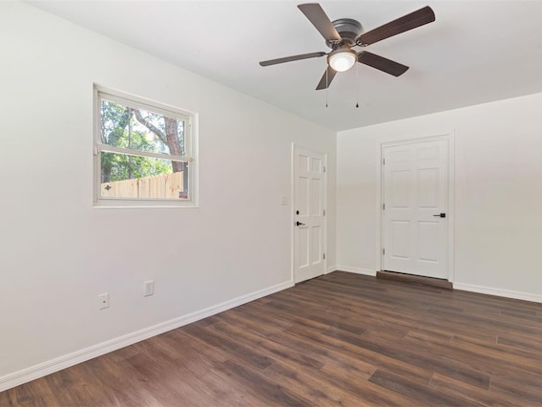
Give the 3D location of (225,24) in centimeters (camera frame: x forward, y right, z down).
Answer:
(205, -33, -131)

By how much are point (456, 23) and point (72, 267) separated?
3299 millimetres

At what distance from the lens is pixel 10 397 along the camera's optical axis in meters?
1.74

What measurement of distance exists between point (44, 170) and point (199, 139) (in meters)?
1.32

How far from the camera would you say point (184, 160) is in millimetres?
2820

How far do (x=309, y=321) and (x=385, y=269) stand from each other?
2.23m

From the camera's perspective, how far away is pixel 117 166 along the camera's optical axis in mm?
2387

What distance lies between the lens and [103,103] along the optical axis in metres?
2.33

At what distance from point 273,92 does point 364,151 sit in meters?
2.12

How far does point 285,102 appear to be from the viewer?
3.60 meters

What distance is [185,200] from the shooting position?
9.30 ft

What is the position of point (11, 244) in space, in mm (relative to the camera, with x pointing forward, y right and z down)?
(1842, -1671, 262)

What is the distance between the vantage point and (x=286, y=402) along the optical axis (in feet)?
5.37

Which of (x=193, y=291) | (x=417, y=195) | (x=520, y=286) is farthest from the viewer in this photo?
(x=417, y=195)

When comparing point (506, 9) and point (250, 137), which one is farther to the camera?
point (250, 137)

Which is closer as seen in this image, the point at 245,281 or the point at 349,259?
the point at 245,281

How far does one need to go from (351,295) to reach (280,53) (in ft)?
9.46

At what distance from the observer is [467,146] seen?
3.70 m

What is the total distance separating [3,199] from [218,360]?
5.90ft

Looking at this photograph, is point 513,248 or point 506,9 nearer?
point 506,9

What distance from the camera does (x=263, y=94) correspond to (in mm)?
3331

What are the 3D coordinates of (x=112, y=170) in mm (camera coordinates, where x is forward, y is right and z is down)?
(2351, -1317, -274)

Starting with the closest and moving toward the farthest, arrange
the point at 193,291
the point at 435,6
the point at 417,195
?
the point at 435,6 → the point at 193,291 → the point at 417,195
